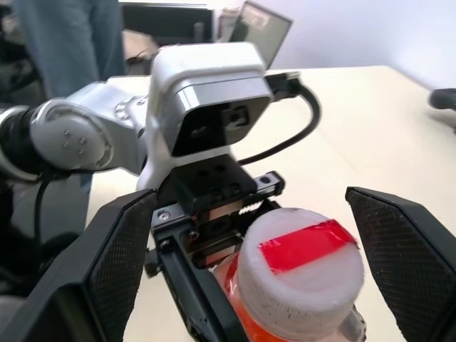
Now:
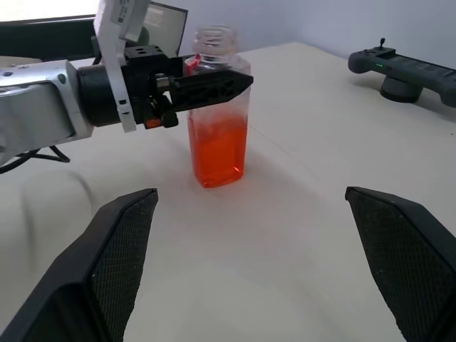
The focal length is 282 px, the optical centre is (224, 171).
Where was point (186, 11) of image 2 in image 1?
[290, 22]
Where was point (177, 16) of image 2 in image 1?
[280, 25]
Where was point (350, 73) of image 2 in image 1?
[428, 106]
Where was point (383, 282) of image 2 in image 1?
on the gripper
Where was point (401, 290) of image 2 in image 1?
on the gripper
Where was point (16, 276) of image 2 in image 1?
hidden
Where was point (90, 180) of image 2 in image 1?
hidden
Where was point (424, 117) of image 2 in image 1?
out of view
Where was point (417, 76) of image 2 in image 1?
out of view
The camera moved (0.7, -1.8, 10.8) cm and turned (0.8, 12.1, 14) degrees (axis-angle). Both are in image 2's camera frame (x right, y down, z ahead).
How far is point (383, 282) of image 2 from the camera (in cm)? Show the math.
In image 1: it moves with the camera, so can't triangulate
Depth by eye ≈ 8.0 cm
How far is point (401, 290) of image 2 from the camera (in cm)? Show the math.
In image 1: it moves with the camera, so can't triangulate
Depth by eye ≈ 7.2 cm
